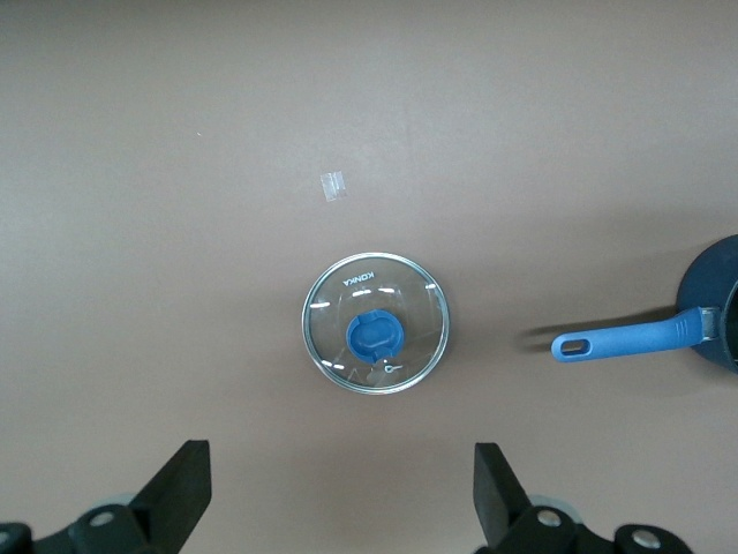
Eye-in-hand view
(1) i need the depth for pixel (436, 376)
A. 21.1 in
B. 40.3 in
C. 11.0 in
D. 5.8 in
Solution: A.
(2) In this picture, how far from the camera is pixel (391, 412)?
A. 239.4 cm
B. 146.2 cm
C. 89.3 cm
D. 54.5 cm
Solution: D.
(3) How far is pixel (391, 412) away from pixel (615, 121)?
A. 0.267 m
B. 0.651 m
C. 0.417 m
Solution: C.
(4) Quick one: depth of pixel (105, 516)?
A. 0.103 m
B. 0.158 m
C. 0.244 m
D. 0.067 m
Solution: A.
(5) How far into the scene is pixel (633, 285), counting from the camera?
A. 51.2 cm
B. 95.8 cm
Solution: A.
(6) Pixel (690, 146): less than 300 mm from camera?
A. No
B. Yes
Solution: A.
